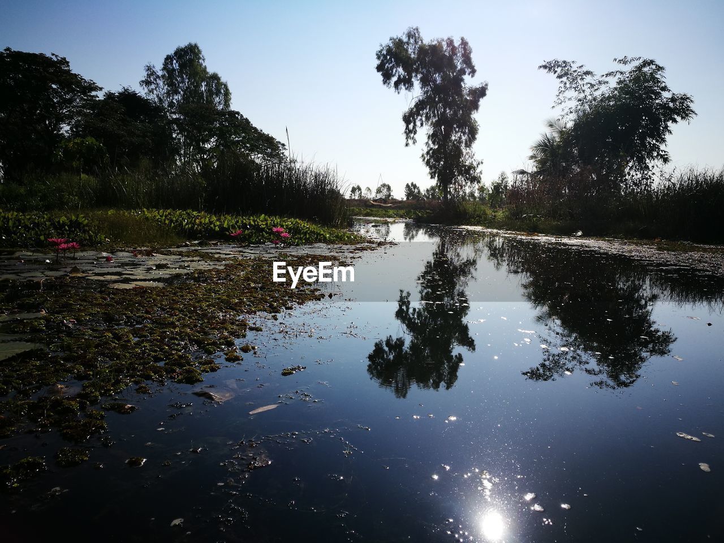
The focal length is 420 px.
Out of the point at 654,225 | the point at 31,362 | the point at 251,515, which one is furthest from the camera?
the point at 654,225

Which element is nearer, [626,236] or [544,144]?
[626,236]

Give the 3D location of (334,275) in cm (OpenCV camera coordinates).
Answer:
(-33, 4, 496)

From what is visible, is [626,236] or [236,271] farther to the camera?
[626,236]

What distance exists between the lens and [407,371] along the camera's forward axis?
226 centimetres

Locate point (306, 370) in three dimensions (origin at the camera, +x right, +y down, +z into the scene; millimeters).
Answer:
(-290, 517, 2168)

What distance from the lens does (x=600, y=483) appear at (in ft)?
4.36

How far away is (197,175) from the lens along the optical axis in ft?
33.6

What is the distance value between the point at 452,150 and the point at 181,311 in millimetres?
21165

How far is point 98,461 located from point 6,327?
163cm

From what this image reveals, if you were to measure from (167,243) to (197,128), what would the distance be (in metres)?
23.8

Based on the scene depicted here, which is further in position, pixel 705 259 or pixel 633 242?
pixel 633 242

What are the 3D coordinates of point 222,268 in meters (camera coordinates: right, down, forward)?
(-1.56, -0.03, 4.65)

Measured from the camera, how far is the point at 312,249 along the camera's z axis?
7234 millimetres

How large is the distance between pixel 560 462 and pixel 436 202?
23059 millimetres

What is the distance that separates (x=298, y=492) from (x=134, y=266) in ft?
13.0

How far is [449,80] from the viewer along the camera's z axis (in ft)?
71.8

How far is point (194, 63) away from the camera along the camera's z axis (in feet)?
94.0

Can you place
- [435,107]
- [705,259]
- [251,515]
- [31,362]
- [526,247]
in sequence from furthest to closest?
[435,107], [526,247], [705,259], [31,362], [251,515]

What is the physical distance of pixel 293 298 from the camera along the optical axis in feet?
12.0

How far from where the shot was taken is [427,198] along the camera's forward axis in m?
31.5

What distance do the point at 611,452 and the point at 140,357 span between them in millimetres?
2163

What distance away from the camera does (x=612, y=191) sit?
13.7m
